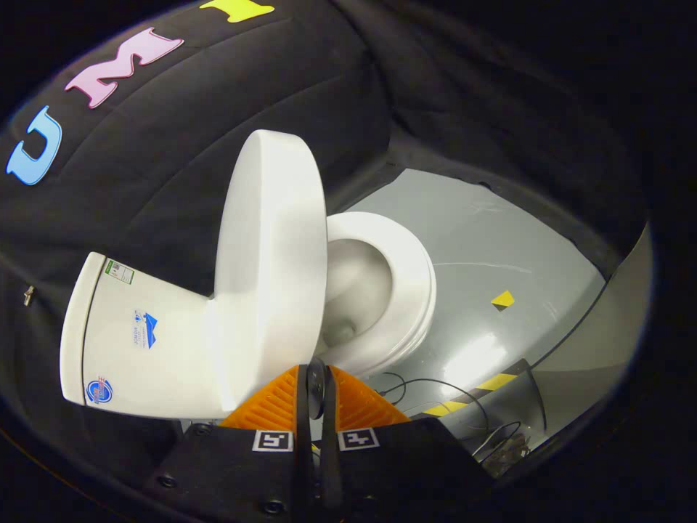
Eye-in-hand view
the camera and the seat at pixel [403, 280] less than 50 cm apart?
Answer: yes
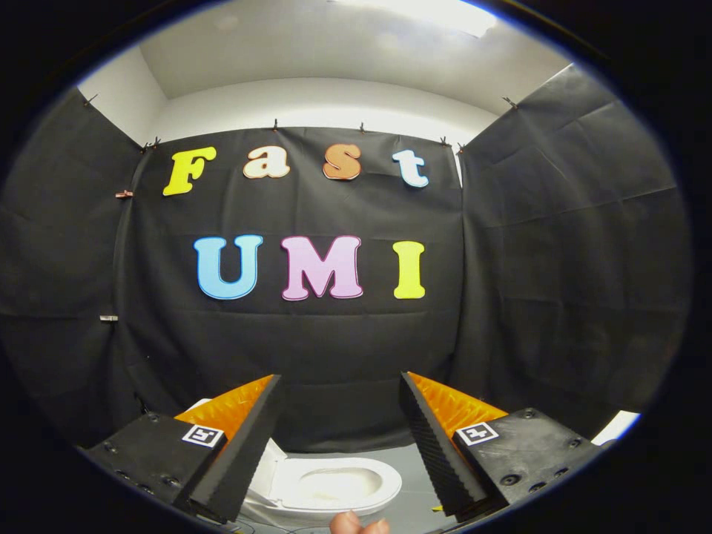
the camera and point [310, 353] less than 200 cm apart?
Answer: yes
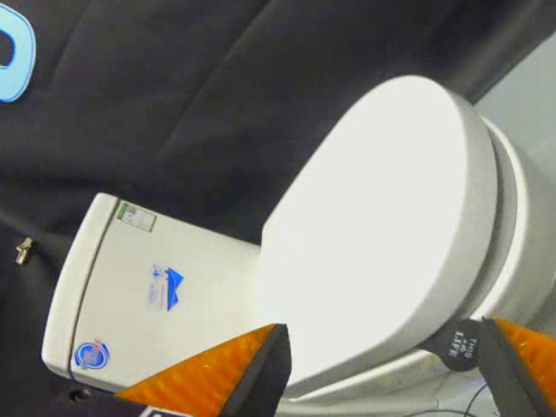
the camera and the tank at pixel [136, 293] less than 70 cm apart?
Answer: yes
